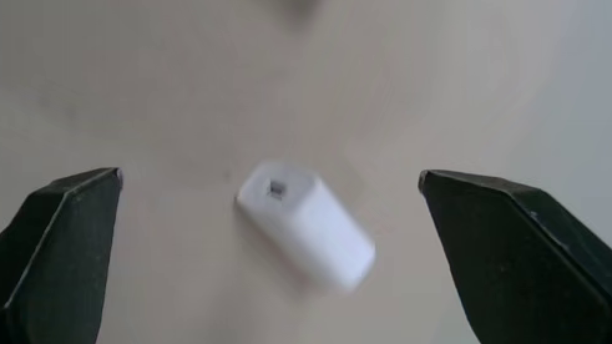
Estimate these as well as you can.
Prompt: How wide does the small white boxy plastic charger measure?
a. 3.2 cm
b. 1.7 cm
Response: a

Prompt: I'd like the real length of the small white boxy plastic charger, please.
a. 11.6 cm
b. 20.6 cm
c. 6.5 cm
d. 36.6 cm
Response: c

